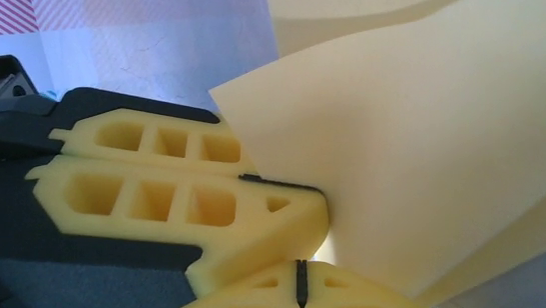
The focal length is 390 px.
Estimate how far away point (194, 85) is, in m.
0.155
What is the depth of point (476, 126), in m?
0.065
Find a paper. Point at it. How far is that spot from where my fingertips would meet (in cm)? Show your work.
Where the fingertips would meet: pixel (303, 283), depth ≈ 9.3 cm
Paper: pixel (437, 124), depth ≈ 7.1 cm
Ahead = object depth − fingertip depth = 7.1 − 9.3 = -2.2 cm
Right of the fingertips ≈ 2.4 cm
Down from the fingertips ≈ -3.7 cm
Straight-line distance = √(ahead² + right² + down²) = √((-2.2)² + 2.4² + (-3.7)²) = 4.9 cm
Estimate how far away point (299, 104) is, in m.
0.083
